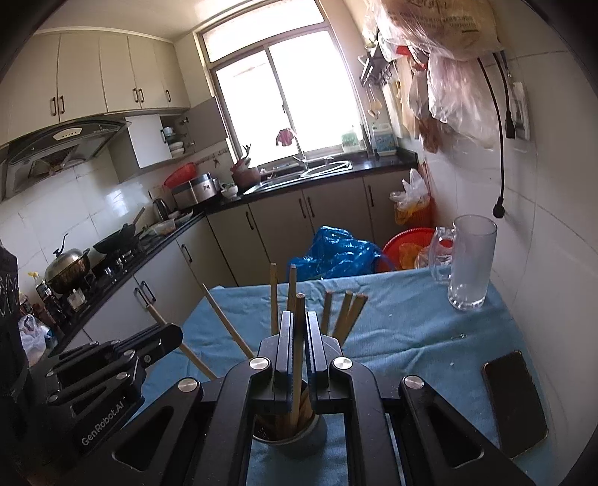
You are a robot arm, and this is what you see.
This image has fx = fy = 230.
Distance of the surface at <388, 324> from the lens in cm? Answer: 36.3 cm
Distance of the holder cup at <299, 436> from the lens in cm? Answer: 16.4 cm
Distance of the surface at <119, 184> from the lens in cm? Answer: 131.1 cm
